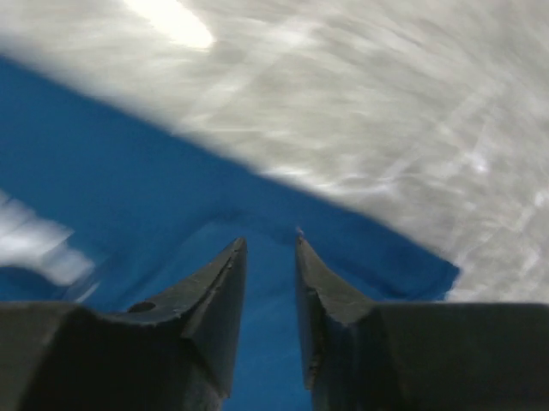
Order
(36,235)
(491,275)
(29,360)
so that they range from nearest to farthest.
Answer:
(29,360), (36,235), (491,275)

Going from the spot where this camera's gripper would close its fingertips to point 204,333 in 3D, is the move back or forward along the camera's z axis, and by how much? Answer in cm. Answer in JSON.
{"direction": "back", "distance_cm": 7.7}

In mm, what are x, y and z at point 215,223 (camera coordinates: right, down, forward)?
(-48, 15, 245)

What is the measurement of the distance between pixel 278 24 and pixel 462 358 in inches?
8.72

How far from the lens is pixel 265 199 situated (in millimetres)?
243

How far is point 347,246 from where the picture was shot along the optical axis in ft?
0.84

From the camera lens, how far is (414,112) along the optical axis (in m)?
0.23

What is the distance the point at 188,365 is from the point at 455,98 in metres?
0.24

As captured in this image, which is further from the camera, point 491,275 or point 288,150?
point 491,275

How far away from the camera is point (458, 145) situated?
23.8cm

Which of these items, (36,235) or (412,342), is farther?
(36,235)

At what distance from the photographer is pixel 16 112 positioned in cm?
21.6

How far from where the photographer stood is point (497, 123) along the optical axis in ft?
0.77

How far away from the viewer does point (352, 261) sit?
259mm

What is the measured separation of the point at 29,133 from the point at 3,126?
1.6 cm

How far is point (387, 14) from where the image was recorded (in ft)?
0.69

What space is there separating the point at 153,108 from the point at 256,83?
0.07 metres

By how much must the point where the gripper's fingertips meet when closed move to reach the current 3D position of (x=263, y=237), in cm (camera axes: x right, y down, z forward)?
(-0.8, 0.6, 10.0)

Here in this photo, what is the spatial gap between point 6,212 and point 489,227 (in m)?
0.36

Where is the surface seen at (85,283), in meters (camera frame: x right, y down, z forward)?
(-0.153, 0.063, 0.261)

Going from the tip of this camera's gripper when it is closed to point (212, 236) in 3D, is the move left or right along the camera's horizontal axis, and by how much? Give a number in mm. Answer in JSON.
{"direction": "left", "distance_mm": 45}

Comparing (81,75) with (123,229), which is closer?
(81,75)

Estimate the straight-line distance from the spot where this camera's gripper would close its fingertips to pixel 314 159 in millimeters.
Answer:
107

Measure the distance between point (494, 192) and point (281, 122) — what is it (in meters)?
0.17

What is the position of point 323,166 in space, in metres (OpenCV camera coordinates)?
(0.030, -0.027, 0.241)

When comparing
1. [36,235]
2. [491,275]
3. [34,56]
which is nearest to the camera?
[34,56]

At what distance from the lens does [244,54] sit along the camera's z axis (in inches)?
8.50
